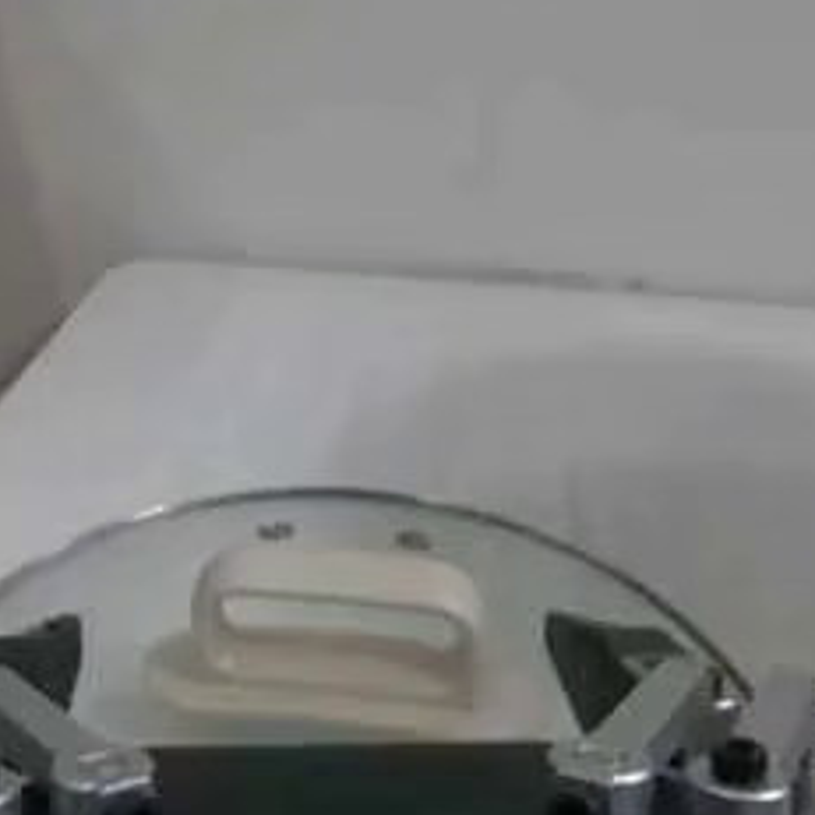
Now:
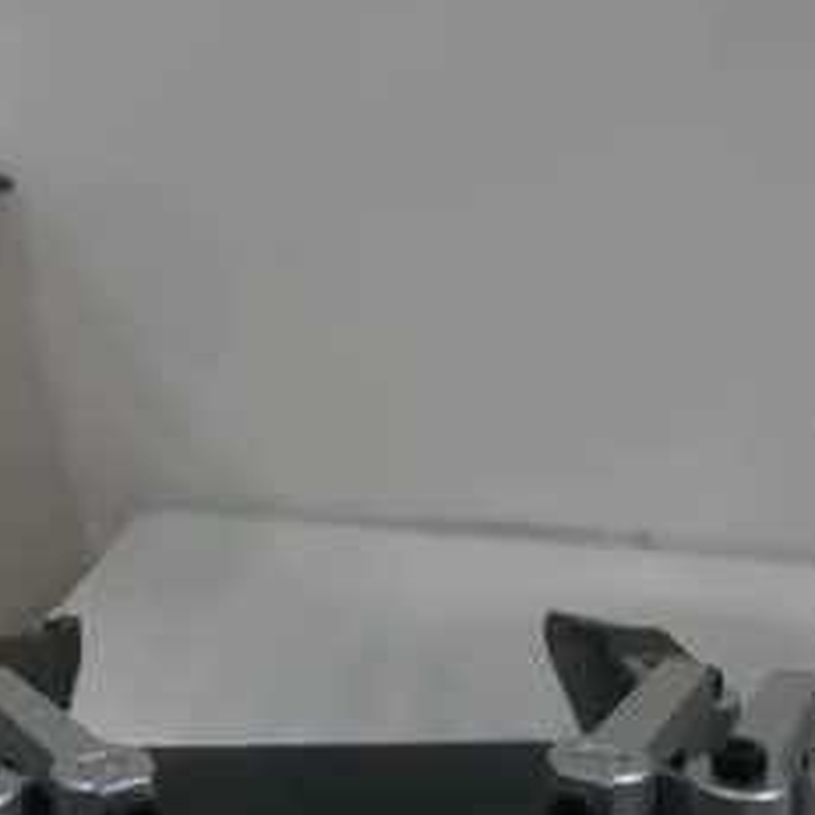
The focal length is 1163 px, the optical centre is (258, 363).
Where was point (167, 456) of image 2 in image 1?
[143, 204]
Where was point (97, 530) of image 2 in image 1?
[72, 282]
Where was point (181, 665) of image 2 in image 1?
[169, 406]
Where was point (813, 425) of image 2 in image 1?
out of view
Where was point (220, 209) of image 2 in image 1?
out of view
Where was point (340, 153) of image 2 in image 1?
out of view
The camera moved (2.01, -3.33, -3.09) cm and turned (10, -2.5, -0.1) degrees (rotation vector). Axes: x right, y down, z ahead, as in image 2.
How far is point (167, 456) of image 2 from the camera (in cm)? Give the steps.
Same point in image 1: (143, 204)
Lens distortion: small
With the camera's turn undone = (143, 204) rotated by (-10, 2.5, 0.1) degrees = (195, 408)
Disparity in y = 408 - 456 = -48 px
Pixels from centre = 408 - 363 = 45 px
Depth = (focal length × move down - pixels from centre × move ahead) / disparity = (1163 × (-3.33) - 45 × (-3.09)) / (-48) = (-3872.79 - (-139.05)) / (-48) = -3733.74 / (-48) = 77.8 cm
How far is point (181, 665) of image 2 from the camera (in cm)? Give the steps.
Same point in image 1: (169, 406)
Lens distortion: small
With the camera's turn undone = (169, 406) rotated by (-10, 2.5, 0.1) degrees = (218, 612)
Disparity in y = 612 - 665 = -53 px
Pixels from centre = 612 - 363 = 249 px
Depth = (focal length × move down - pixels from centre × move ahead) / disparity = (1163 × (-3.33) - 249 × (-3.09)) / (-53) = (-3872.79 - (-769.41)) / (-53) = -3103.38 / (-53) = 58.6 cm
